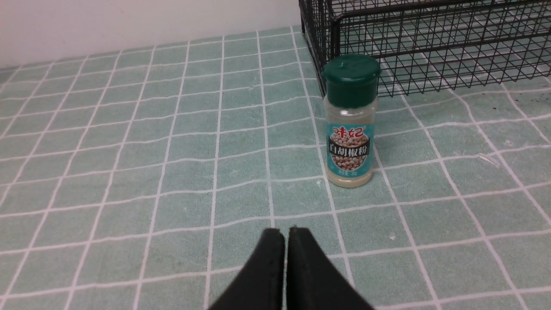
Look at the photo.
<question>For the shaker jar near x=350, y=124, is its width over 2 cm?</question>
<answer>Yep.</answer>
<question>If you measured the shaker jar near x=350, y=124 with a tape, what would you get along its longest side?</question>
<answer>10.2 cm.</answer>
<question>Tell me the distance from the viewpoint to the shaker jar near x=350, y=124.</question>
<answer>26.7 cm.</answer>
